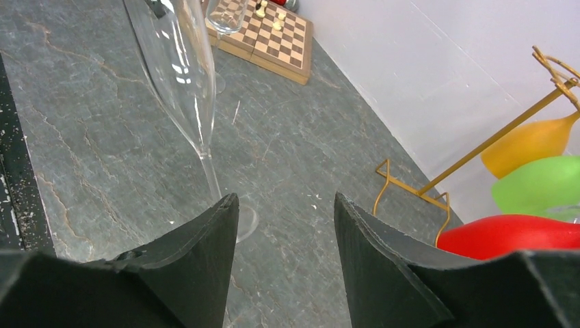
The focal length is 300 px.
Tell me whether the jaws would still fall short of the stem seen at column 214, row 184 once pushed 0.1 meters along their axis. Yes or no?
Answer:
yes
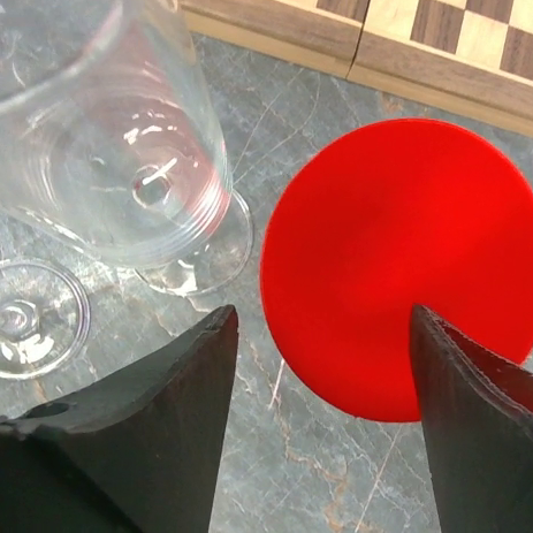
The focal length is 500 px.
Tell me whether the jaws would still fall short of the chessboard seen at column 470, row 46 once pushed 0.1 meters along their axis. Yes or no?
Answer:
yes
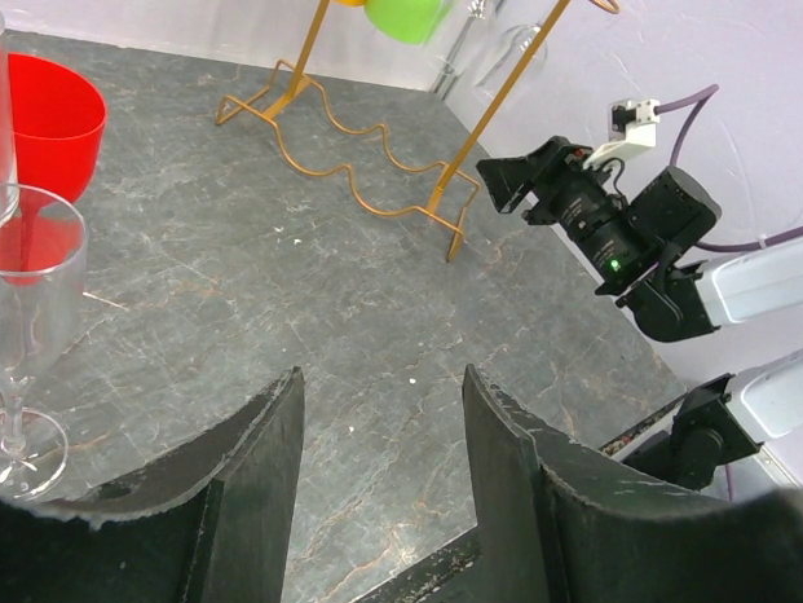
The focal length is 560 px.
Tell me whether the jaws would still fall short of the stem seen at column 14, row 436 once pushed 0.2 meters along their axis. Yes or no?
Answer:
no
